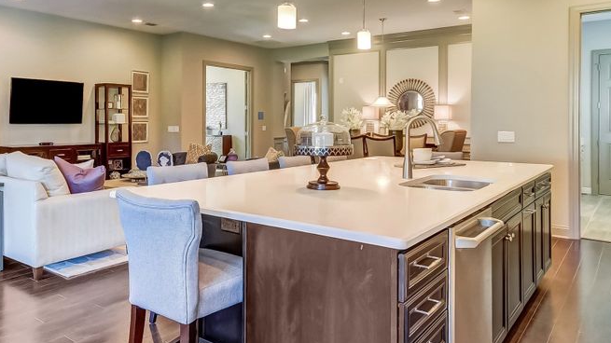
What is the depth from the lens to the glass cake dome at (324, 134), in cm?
232.8
